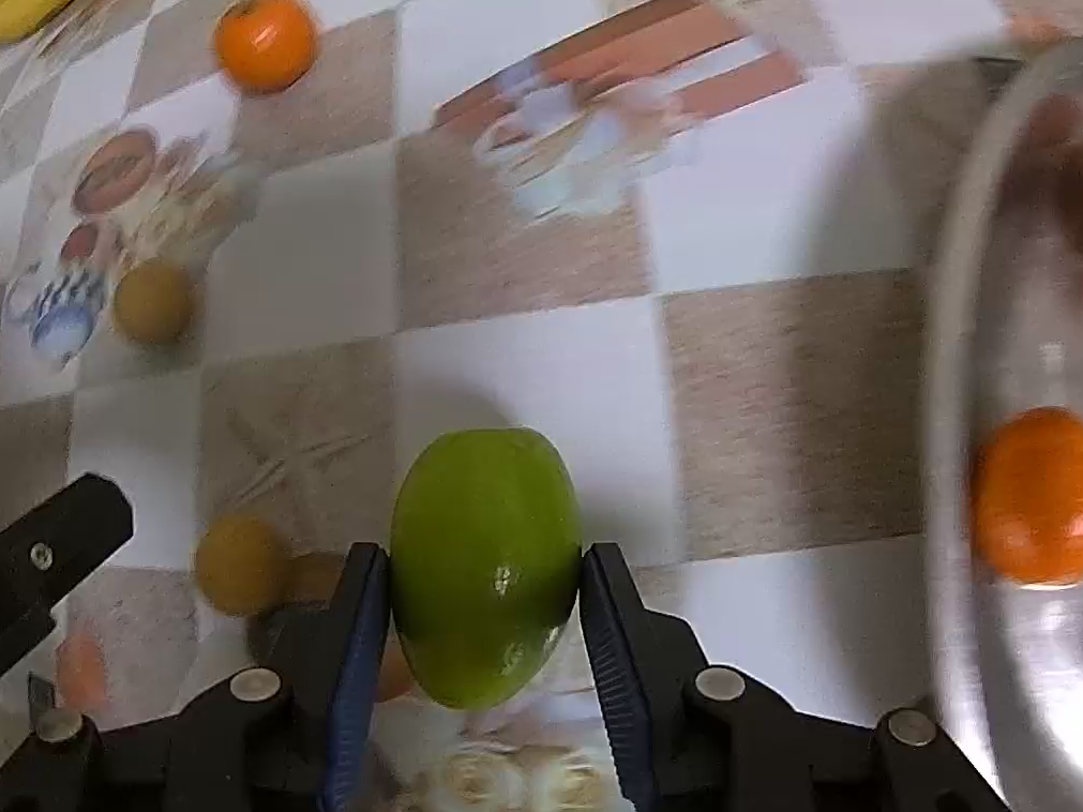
Input: How far back from the lens is the green fruit at pixel [483, 520]?
1) 0.5in 2) 4.0in 3) 1.0in 4) 2.0in
Output: 2) 4.0in
Input: How wide is the green fruit at pixel [483, 520] where the fingers would close on it?
1) 0.6in 2) 1.2in 3) 2.6in
Output: 2) 1.2in
